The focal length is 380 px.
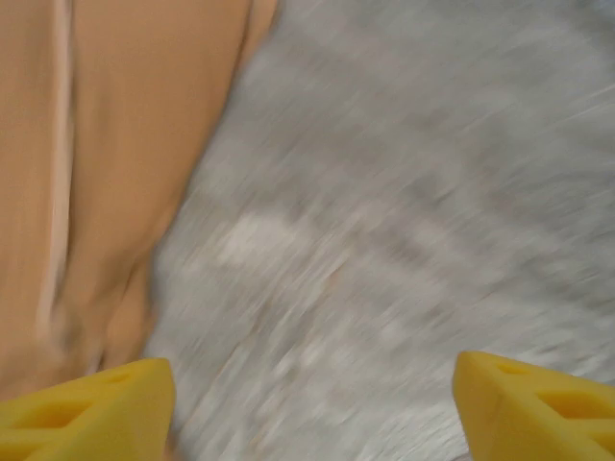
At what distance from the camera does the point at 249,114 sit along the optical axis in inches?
8.79

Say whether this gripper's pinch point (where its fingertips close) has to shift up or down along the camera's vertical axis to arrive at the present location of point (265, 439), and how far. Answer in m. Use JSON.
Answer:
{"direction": "down", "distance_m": 0.077}

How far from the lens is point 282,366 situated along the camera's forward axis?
0.209 m

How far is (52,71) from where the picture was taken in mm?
198

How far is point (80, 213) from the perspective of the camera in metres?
0.193

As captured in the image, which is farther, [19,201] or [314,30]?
[314,30]

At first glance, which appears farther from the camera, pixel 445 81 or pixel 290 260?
pixel 445 81

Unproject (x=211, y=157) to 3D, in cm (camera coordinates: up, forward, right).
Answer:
(4.2, 21.4, -5.5)

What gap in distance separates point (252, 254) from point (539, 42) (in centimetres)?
27.9

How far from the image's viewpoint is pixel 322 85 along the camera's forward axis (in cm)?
23.8

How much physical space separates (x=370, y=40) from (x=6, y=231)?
0.790 feet

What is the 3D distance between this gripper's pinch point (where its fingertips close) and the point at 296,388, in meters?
0.128

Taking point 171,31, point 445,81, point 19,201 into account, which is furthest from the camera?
point 445,81

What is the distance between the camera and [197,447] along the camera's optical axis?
0.632 feet

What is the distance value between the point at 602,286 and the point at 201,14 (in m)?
0.334

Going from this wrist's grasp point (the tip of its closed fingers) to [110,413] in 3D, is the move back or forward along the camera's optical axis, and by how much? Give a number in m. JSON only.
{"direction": "back", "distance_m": 0.026}

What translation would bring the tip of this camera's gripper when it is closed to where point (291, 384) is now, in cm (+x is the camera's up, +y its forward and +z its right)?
(-5.1, 11.6, -1.1)

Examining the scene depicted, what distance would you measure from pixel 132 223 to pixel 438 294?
0.187 m

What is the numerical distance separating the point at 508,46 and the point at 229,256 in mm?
262

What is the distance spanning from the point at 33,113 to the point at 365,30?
20.5 centimetres

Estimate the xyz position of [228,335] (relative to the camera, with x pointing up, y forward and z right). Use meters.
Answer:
(-0.057, 0.204, -0.044)

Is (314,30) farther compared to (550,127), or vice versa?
(550,127)

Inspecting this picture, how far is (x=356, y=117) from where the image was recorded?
0.241m

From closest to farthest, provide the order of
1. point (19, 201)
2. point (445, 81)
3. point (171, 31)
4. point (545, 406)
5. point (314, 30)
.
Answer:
point (545, 406)
point (19, 201)
point (171, 31)
point (314, 30)
point (445, 81)

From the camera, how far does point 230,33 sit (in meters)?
0.226

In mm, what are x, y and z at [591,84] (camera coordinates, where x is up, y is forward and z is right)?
(119, 301, 229)

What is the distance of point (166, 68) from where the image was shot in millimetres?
214
